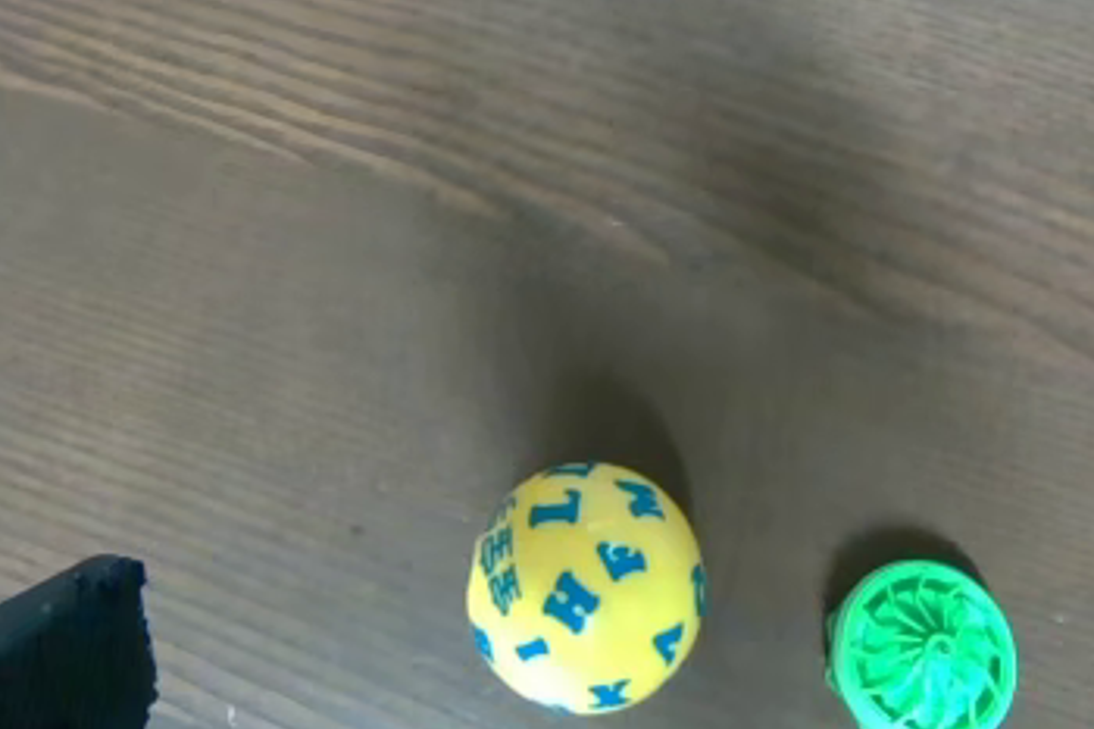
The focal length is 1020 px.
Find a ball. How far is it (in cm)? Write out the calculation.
Pixel: (589, 564)
Endpoints: (587, 464), (587, 711)
Apparent size = 711 - 464 = 247 px
Real size ≈ 6.2 cm
Distance = focal length × real size / apparent size = 1020 × 6.2 / 247 = 25.6 cm
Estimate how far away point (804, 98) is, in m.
0.388
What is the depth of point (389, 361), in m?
0.340
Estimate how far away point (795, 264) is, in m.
0.360
